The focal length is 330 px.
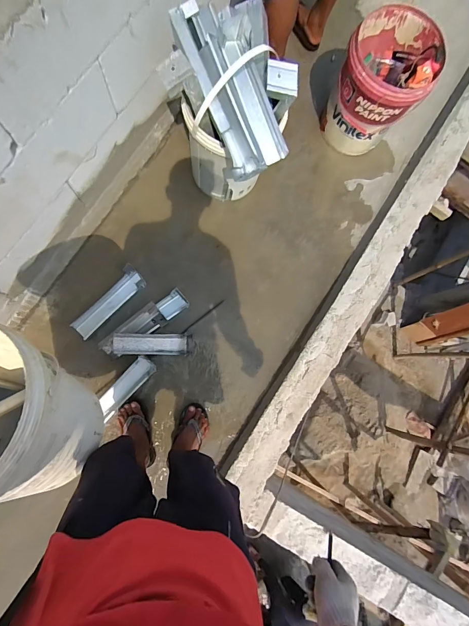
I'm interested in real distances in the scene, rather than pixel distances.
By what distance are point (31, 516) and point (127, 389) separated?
0.51 metres

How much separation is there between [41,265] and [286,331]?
91.7 cm

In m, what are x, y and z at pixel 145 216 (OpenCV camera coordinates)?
(-0.346, -0.373, 1.267)

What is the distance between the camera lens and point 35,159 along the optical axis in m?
0.82

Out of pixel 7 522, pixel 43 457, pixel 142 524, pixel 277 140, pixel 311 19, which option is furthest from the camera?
pixel 311 19

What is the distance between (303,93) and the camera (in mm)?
1454

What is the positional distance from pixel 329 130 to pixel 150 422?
1359 millimetres

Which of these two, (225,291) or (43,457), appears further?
(225,291)

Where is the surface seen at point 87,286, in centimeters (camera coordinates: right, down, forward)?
(-55.2, -9.6, 121.9)

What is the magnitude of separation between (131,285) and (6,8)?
757 millimetres

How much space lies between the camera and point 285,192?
4.572ft

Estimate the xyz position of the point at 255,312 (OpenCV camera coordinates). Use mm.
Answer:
(84, 0, 1333)

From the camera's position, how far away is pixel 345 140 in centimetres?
132.9

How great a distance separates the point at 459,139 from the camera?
1.42m

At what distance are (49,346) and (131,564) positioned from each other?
3.115ft

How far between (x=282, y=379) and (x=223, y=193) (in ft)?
2.41

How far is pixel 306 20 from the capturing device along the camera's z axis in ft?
4.55

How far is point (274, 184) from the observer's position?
1.39 m

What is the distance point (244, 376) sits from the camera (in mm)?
1247

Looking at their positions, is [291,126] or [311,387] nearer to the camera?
[311,387]

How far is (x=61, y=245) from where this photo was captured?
1.14 m

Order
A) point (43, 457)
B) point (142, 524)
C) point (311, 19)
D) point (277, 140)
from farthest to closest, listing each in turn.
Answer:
point (311, 19), point (277, 140), point (43, 457), point (142, 524)

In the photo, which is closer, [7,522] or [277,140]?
[277,140]
